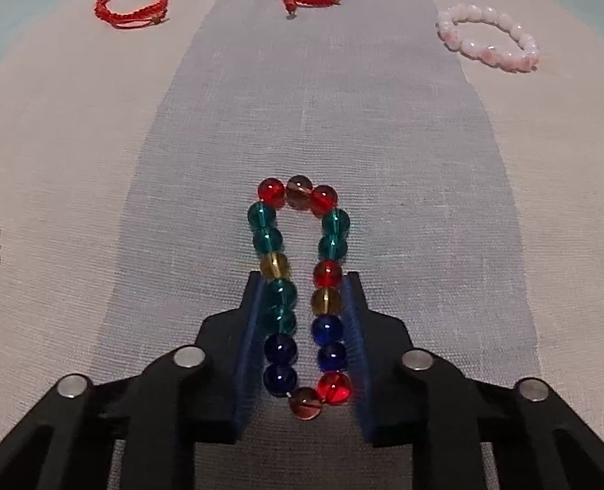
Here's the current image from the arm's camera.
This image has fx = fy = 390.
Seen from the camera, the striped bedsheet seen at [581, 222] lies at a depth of 0.132 m.
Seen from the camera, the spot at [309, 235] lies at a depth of 0.130 m.
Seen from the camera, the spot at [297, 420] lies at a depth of 0.102 m.
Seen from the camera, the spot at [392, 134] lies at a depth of 0.153 m.
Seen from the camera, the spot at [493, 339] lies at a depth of 0.112 m.
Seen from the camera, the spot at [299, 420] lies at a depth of 0.102 m.
